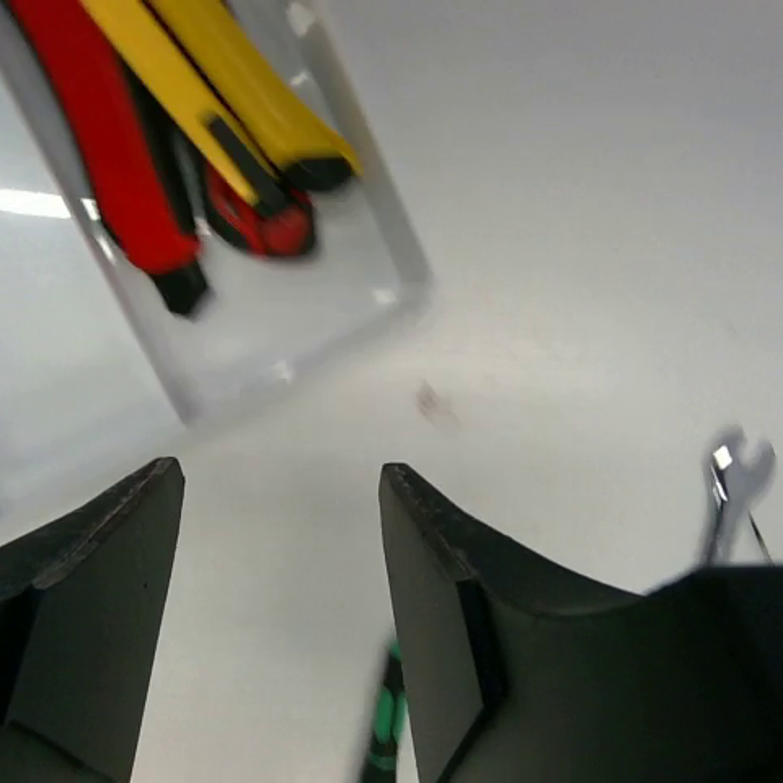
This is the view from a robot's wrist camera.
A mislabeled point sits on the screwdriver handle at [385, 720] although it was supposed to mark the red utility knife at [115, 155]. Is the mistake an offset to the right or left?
right

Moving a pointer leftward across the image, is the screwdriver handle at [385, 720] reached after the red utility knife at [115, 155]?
no

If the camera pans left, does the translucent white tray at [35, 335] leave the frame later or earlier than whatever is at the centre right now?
later

